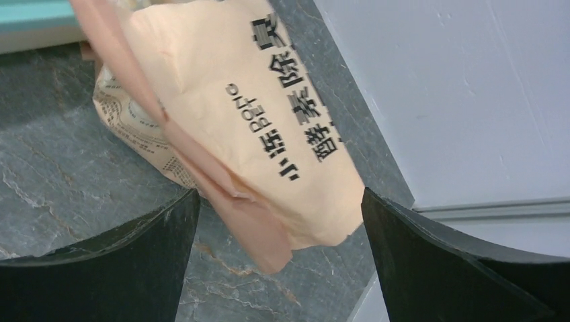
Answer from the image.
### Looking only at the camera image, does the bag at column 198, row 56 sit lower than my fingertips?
no

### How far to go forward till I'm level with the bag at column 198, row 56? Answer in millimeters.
roughly 63mm

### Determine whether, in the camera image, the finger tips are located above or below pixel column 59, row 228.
above

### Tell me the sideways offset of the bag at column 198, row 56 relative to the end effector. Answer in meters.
0.044m left

